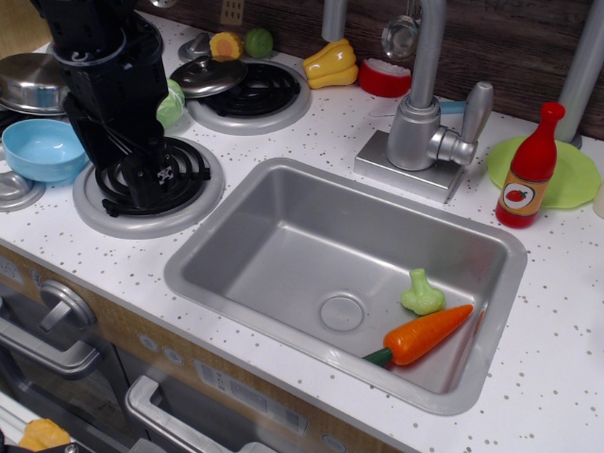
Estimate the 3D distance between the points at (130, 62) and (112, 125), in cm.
3.9
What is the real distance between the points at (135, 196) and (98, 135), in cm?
5.9
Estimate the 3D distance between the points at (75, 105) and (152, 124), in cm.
6.7
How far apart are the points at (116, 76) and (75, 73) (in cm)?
2.4
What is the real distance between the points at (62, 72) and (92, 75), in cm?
6.9
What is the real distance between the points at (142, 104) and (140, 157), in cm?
3.4
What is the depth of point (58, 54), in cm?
30.5
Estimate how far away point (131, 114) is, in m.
0.344
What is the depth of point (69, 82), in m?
0.360
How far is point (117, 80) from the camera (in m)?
0.325
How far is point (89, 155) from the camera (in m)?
0.399
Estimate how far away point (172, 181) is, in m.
0.375
